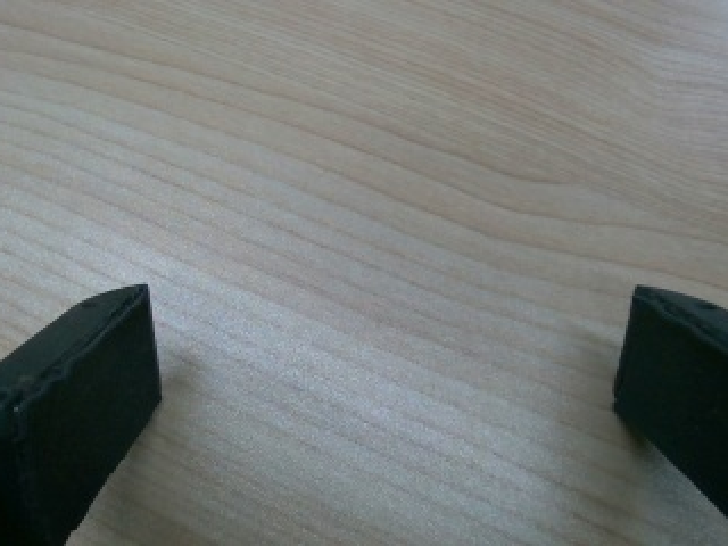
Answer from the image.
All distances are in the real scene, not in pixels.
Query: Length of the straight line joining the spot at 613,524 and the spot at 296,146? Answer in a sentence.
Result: As the crow flies, the spot at 613,524 to the spot at 296,146 is 10.5 centimetres.
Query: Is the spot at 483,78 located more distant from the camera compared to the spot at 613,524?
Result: yes
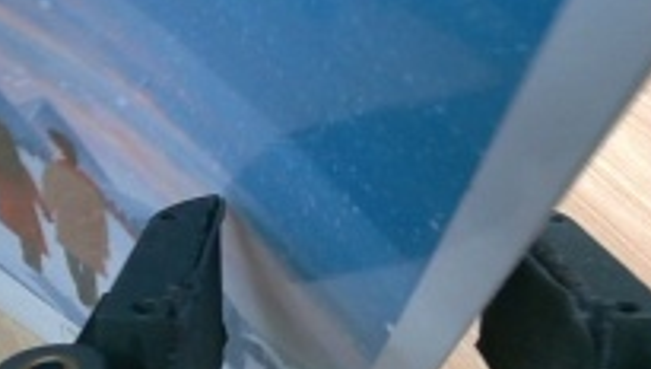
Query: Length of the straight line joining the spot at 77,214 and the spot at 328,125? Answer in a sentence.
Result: As the crow flies, the spot at 77,214 to the spot at 328,125 is 8.2 centimetres.
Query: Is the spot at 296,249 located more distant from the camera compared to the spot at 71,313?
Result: no
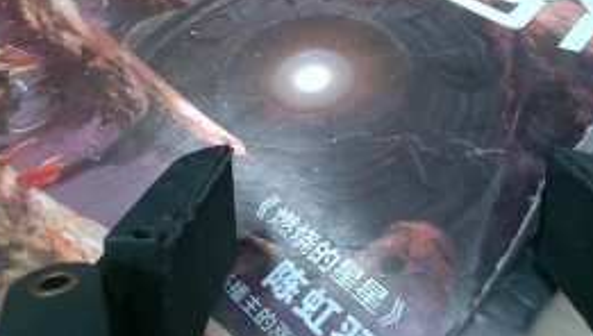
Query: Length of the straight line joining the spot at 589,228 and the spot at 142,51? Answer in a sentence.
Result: As the crow flies, the spot at 589,228 to the spot at 142,51 is 12.3 centimetres.
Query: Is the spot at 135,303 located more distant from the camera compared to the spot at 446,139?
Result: no
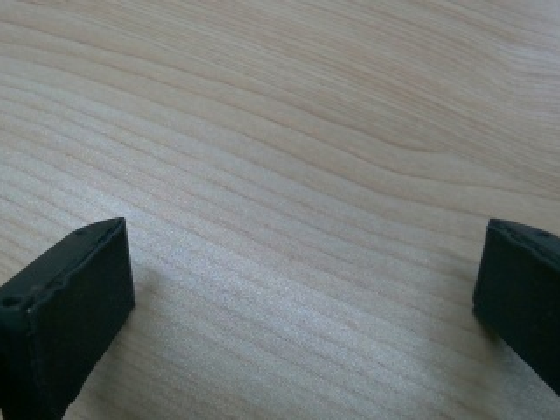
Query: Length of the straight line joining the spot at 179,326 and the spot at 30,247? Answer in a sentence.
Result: As the crow flies, the spot at 179,326 to the spot at 30,247 is 4.9 centimetres.
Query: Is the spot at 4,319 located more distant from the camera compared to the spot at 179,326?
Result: no
